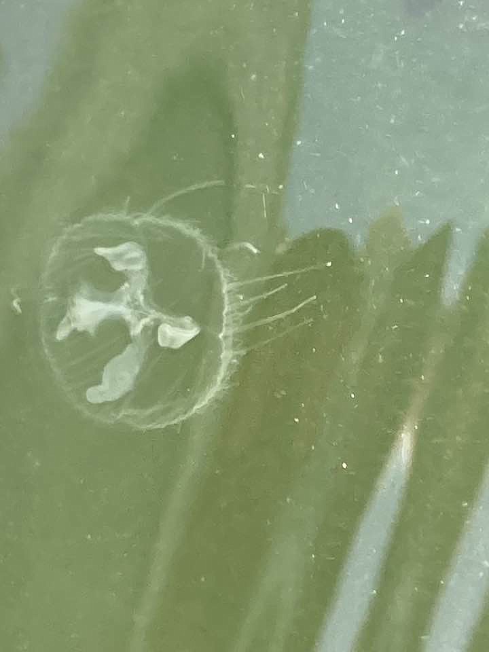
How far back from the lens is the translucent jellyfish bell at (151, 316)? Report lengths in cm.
11.4 cm
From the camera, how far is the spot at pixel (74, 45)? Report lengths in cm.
11.2 cm
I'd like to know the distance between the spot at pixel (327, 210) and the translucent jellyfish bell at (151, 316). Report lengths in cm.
2.0 cm
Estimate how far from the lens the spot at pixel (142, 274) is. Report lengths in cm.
11.4 cm
